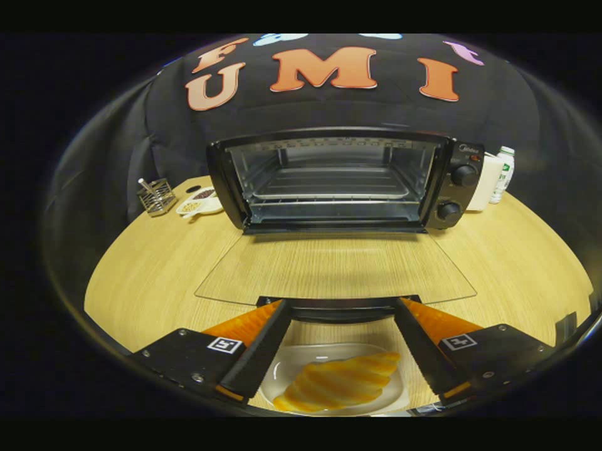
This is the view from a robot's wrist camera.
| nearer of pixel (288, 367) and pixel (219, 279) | Pixel (288, 367). |
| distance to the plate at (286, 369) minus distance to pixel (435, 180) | -7.4 cm. |
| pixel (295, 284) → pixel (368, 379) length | 15.9 cm. |
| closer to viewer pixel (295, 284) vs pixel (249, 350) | Pixel (249, 350). |
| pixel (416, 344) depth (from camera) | 7.9 cm. |
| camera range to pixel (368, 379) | 12.2 cm. |
